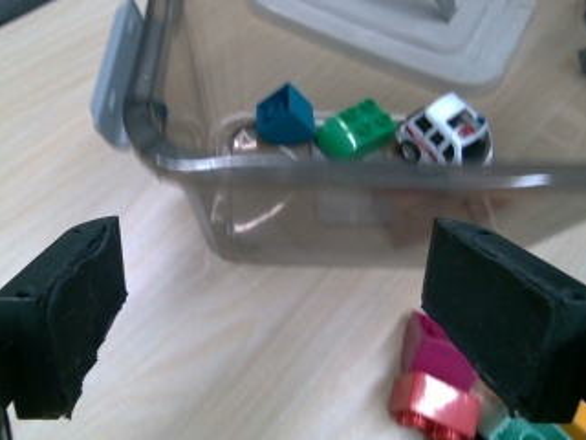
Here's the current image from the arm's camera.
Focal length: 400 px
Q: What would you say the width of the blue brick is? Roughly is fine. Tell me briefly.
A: My estimate is 41 mm.
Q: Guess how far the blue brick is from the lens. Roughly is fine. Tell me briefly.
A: 277 mm or so.
